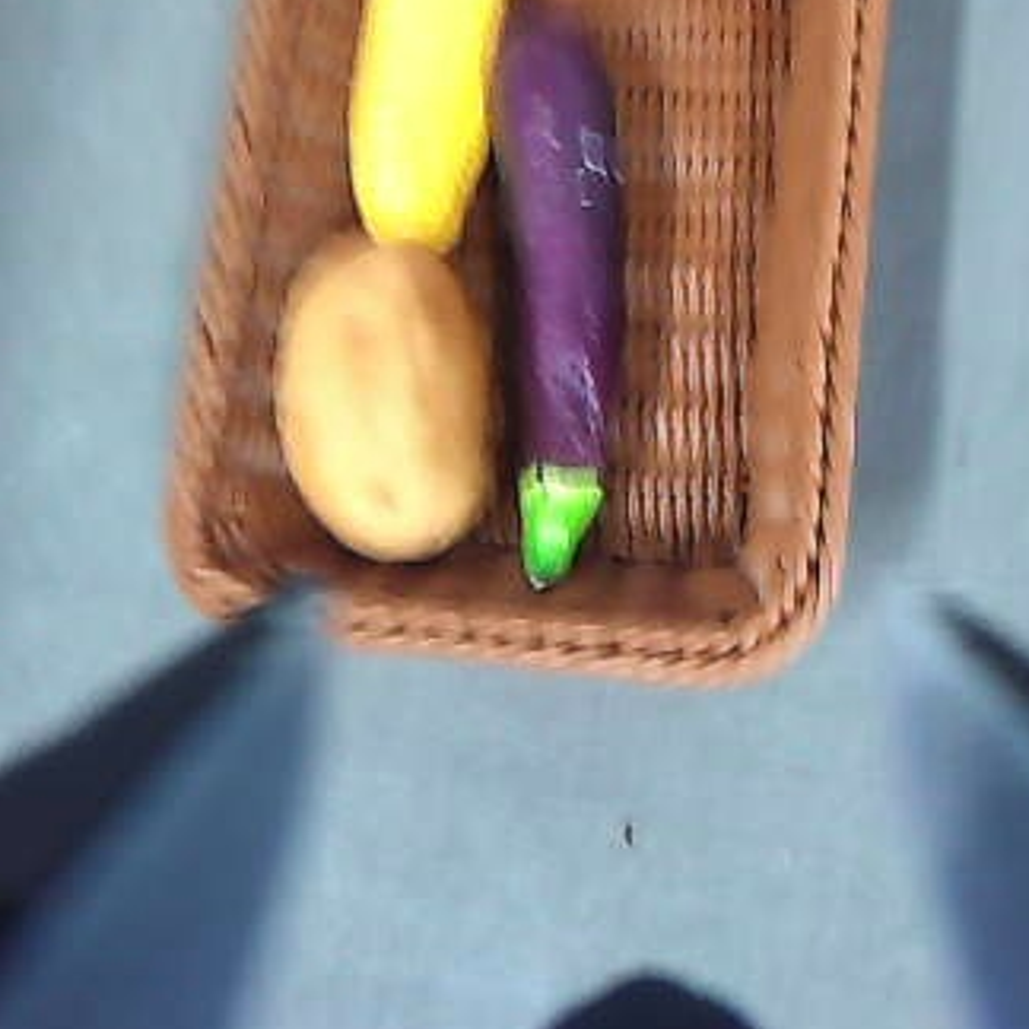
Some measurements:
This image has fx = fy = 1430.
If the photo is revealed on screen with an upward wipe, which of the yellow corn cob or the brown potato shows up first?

the brown potato

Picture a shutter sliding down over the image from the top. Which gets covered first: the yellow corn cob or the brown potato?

the yellow corn cob

